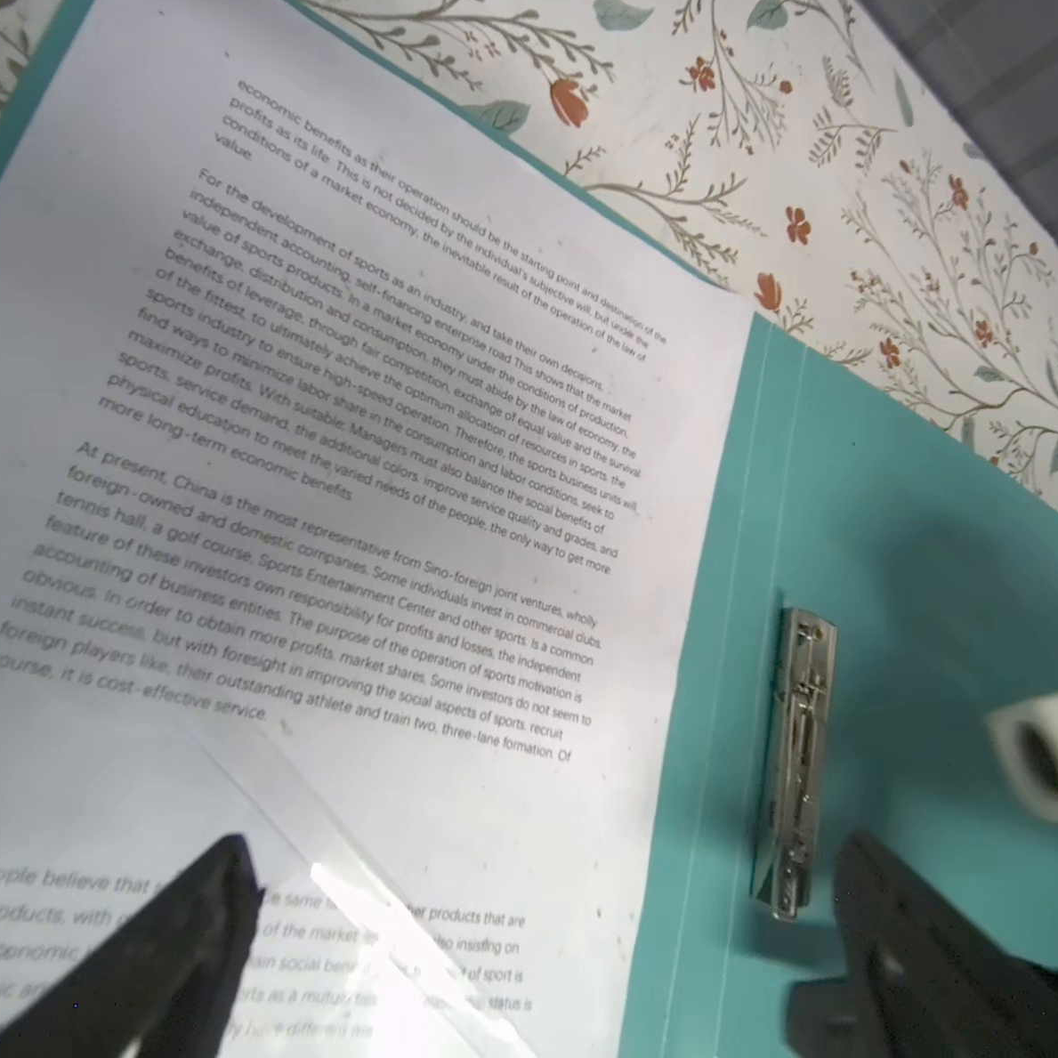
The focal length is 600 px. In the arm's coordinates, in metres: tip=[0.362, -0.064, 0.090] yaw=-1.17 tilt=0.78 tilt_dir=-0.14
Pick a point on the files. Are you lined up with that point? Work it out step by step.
Files: at (380, 454)
Going straight down, the gripper lands at: (407, 779)
Error right in the image ≈ -0.011 m
Error up in the image ≈ 0.082 m
Image right, in the arm's axes = (cos(yaw), sin(yaw)) = (cos(-1.17), sin(-1.17)) = (0.390, -0.921)
Image up, in the arm's axes = (-sin(yaw), cos(yaw)) = (0.921, 0.390)
Move = error right × image right + error up × image up = -0.011 × (0.390, -0.921) + 0.082 × (0.921, 0.390) = (0.071, 0.042) m
Goal = tip + move = (0.362, -0.064) + (0.071, 0.042) = (0.433, -0.022) m
Length of the move = √(0.071² + 0.042²) = 0.082 m
Lined up (within 0.02 m)? 0.082 ≥ 0.02, so no
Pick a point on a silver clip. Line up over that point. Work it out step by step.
Silver clip: at (796, 758)
Going straight down, the gripper lands at: (407, 779)
Error right in the image ≈ 0.143 m
Error up in the image ≈ -0.006 m, after correcting for the viewing angle (in raw pixels, the point is above the landing spot)
Image right, in the arm's axes = (cos(yaw), sin(yaw)) = (cos(-1.17), sin(-1.17)) = (0.390, -0.921)
Image up, in the arm's axes = (-sin(yaw), cos(yaw)) = (0.921, 0.390)
Move = error right × image right + error up × image up = 0.143 × (0.390, -0.921) + (-0.006) × (0.921, 0.390) = (0.050, -0.134) m
Goal = tip + move = (0.362, -0.064) + (0.050, -0.134) = (0.412, -0.198) m
Length of the move = √(0.050² + (-0.134)²) = 0.143 m
Already lined up (within 0.02 m)? 0.143 ≥ 0.02, so no
